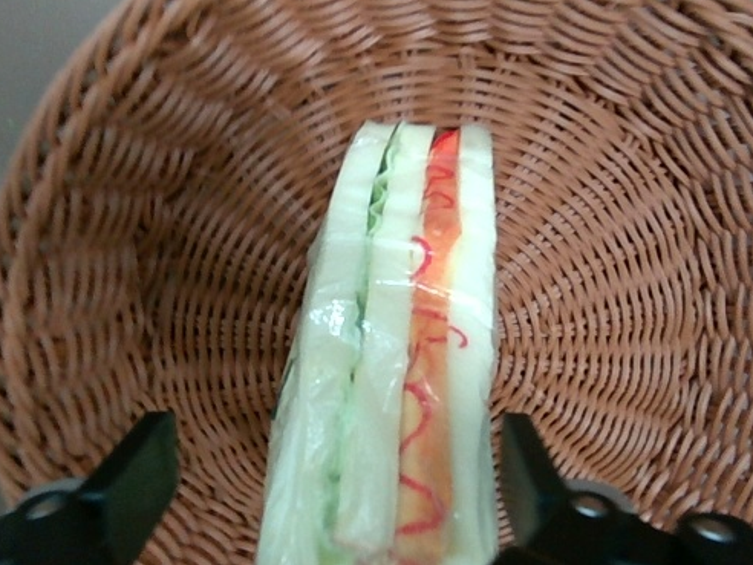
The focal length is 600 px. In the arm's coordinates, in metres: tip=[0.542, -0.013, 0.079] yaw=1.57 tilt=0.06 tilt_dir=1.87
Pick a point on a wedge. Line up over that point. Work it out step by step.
Wedge: pixel (337, 504)
Spot straight below the gripper: (342, 426)
Gap right in the picture ~ -0.001 m
Gap up in the picture ~ 0.003 m
Picture right, in the arm's axes = (cos(yaw), sin(yaw)) = (cos(1.57), sin(1.57)) = (0.001, 1.000)
Picture up, in the arm's axes = (-sin(yaw), cos(yaw)) = (-1.000, 0.001)
Move = gap right * picture right + gap up * picture up = -0.001 * (0.001, 1.000) + 0.003 * (-1.000, 0.001) = (-0.003, -0.001) m
Target = tip + move = (0.542, -0.013) + (-0.003, -0.001) = (0.539, -0.014) m
Length of the move = sqrt((-0.003)**2 + (-0.001)**2) = 0.003 m
Lined up before the move (within 0.02 m)? 0.003 < 0.02, so yes
